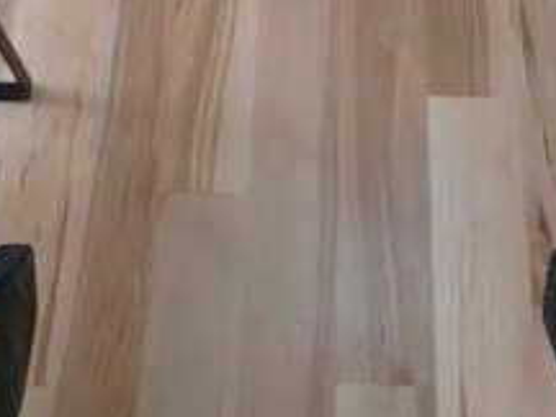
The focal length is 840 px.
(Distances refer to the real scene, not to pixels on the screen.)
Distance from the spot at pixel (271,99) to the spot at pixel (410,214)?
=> About 4 inches, straight-line.
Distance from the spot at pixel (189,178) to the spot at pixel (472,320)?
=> About 6 inches, straight-line.
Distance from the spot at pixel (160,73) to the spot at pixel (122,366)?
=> About 6 inches, straight-line.
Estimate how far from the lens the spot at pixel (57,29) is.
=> Around 17 inches.
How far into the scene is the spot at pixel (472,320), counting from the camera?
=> 15 inches or so.
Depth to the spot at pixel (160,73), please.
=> That's 17 inches.
